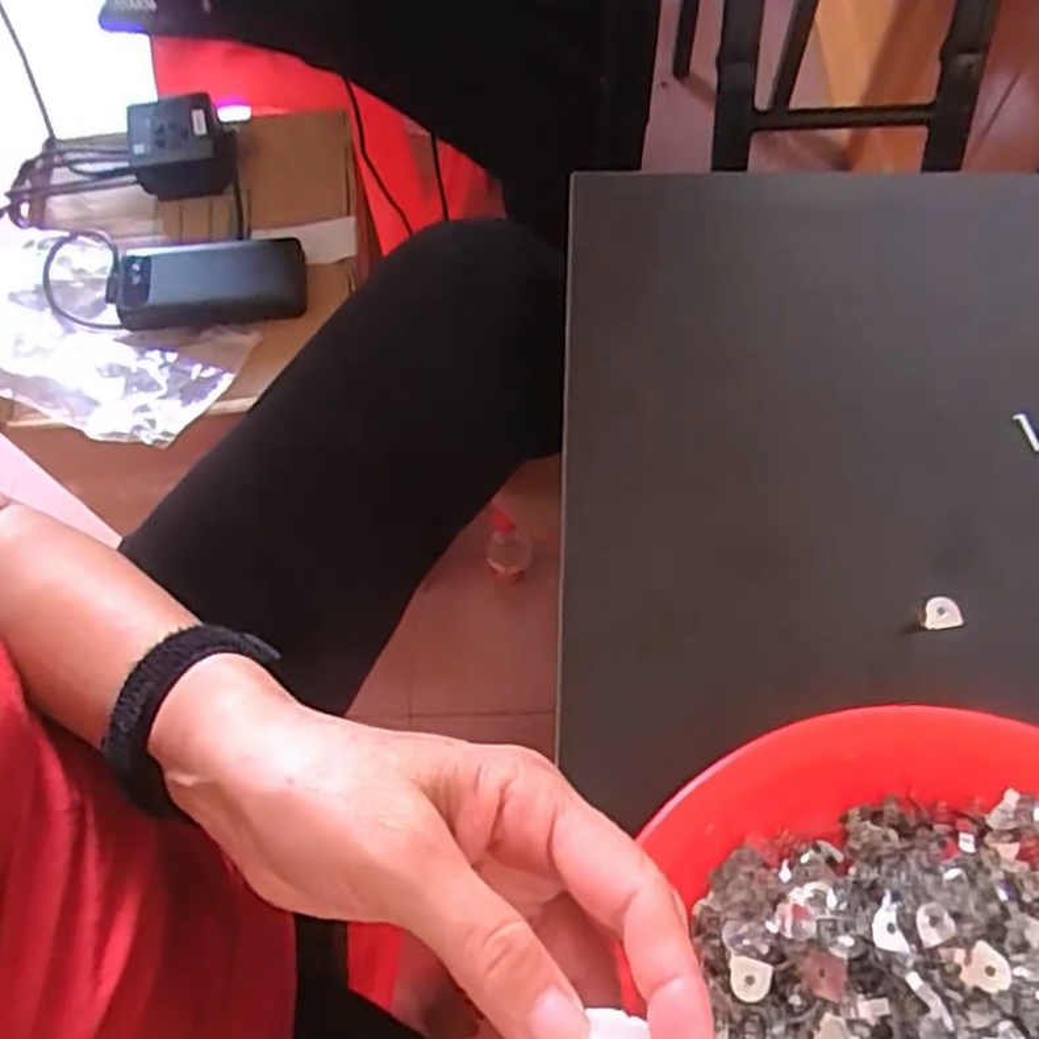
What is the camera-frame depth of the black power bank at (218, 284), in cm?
68.8
